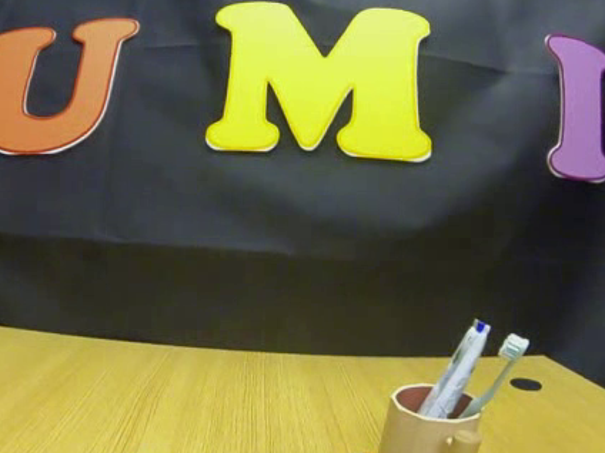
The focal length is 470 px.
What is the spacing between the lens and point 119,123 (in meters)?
0.608

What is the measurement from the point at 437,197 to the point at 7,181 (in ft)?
2.009

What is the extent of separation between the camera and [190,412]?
0.415 metres

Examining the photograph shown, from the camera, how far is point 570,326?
0.609m

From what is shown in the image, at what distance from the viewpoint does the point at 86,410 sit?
377 mm

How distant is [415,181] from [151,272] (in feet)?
1.285

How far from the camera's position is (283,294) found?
0.617m

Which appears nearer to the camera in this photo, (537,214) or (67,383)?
(67,383)

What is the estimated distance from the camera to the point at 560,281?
2.007ft

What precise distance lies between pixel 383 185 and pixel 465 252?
157 millimetres

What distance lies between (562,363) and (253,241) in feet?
1.735

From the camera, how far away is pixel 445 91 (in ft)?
2.020

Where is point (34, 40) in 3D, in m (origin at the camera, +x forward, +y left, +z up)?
(0.572, 0.402, 0.351)

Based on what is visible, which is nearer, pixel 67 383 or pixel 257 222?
pixel 67 383

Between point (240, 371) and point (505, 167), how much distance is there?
1.574 ft

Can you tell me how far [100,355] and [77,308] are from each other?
113 millimetres

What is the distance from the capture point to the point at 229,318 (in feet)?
2.001

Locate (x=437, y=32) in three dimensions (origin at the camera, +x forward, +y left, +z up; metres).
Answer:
(0.632, -0.213, 0.348)

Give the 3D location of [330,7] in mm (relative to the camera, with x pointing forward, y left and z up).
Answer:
(658, -52, 402)

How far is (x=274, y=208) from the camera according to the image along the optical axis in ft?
2.053

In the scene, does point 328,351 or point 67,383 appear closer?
point 67,383
